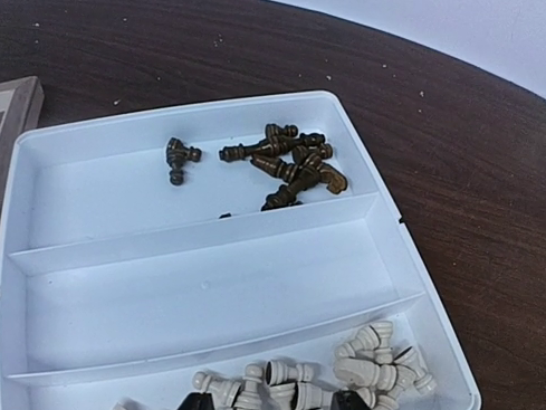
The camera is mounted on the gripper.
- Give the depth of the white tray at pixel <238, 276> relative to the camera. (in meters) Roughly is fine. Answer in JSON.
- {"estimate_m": 0.25}
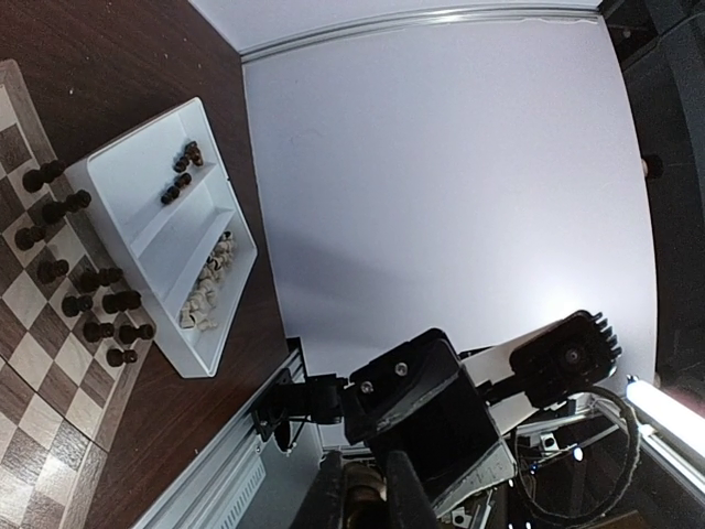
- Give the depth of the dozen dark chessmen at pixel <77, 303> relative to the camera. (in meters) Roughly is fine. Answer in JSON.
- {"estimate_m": 0.22}
